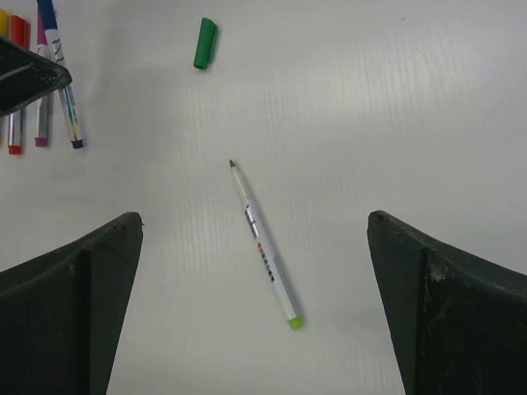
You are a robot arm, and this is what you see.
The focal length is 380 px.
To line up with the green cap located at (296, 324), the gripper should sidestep right.
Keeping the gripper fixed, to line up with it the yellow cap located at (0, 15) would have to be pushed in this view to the right.
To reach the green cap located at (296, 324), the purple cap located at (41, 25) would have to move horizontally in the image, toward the right.
